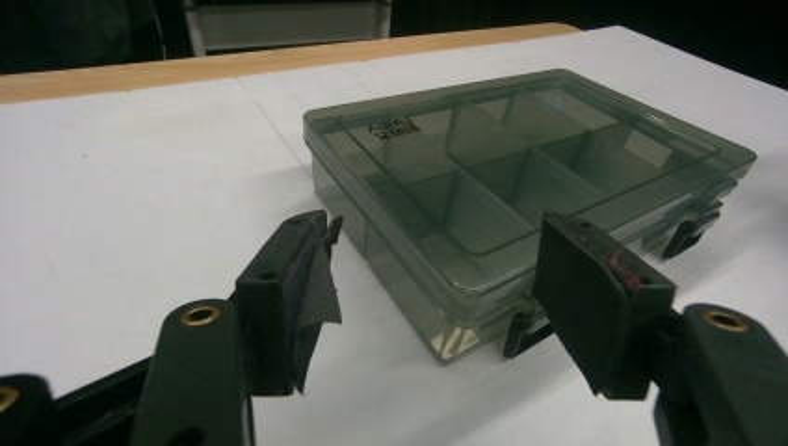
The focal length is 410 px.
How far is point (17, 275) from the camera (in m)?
0.168
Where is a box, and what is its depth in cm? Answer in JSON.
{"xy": [446, 162], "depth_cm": 19.1}
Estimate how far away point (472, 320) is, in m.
0.133
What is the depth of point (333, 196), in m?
0.202
